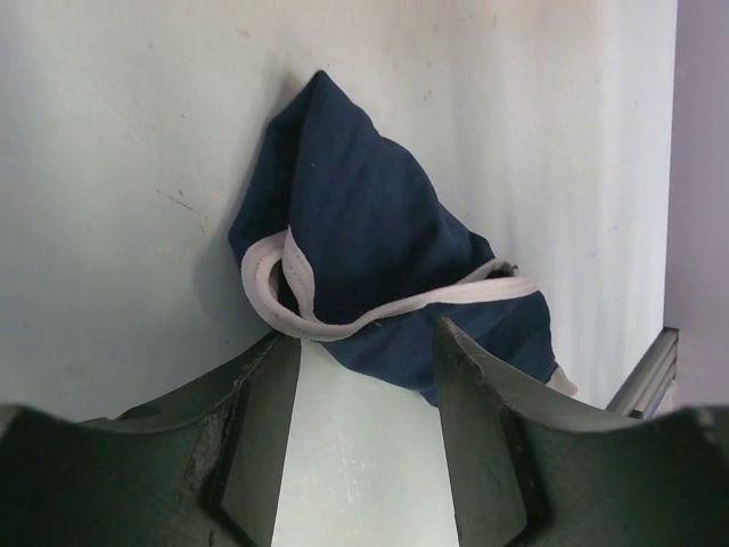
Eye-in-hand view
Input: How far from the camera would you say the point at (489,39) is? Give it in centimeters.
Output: 23 cm
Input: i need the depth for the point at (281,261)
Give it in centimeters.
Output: 13 cm
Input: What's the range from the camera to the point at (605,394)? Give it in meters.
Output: 0.43 m
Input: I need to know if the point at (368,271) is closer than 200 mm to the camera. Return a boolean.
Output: true
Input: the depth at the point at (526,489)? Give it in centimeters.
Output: 6 cm
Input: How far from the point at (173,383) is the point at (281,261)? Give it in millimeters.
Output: 47 mm
